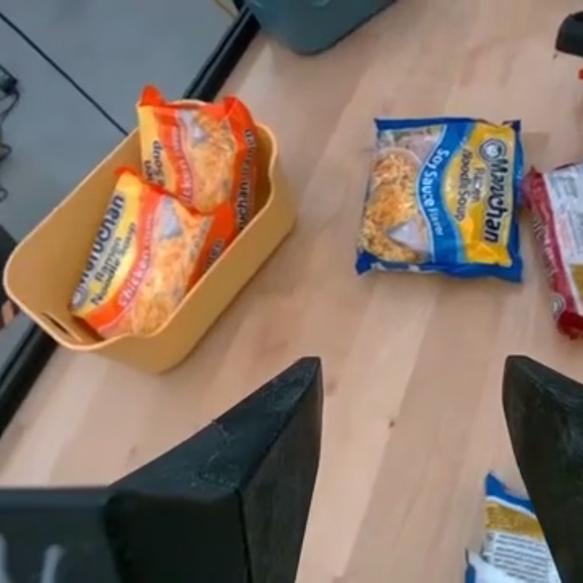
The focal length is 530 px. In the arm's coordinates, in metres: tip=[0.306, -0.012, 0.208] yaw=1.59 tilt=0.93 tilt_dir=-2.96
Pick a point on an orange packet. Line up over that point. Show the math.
Orange packet: pixel (196, 131)
Going straight down, the gripper lands at: (475, 536)
Offset right in the image ~ -0.169 m
Offset up in the image ~ 0.267 m
Image right, in the arm's axes = (cos(yaw), sin(yaw)) = (cos(1.59), sin(1.59)) = (-0.019, 1.000)
Image up, in the arm's axes = (-sin(yaw), cos(yaw)) = (-1.000, -0.019)
Move = offset right * image right + offset up * image up = -0.169 * (-0.019, 1.000) + 0.267 * (-1.000, -0.019) = (-0.264, -0.174) m
Target = tip + move = (0.306, -0.012) + (-0.264, -0.174) = (0.042, -0.186) m
Distance to move = sqrt((-0.264)**2 + (-0.174)**2) = 0.316 m
Lined up before the move (within 0.02 m)? 0.316 >= 0.02, so no
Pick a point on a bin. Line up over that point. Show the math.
Bin: pixel (49, 256)
Going straight down, the gripper lands at: (475, 536)
Offset right in the image ~ -0.299 m
Offset up in the image ~ 0.199 m
Image right, in the arm's axes = (cos(yaw), sin(yaw)) = (cos(1.59), sin(1.59)) = (-0.019, 1.000)
Image up, in the arm's axes = (-sin(yaw), cos(yaw)) = (-1.000, -0.019)
Move = offset right * image right + offset up * image up = -0.299 * (-0.019, 1.000) + 0.199 * (-1.000, -0.019) = (-0.193, -0.303) m
Target = tip + move = (0.306, -0.012) + (-0.193, -0.303) = (0.113, -0.315) m
Distance to move = sqrt((-0.193)**2 + (-0.303)**2) = 0.359 m
Lined up before the move (within 0.02 m)? 0.359 >= 0.02, so no
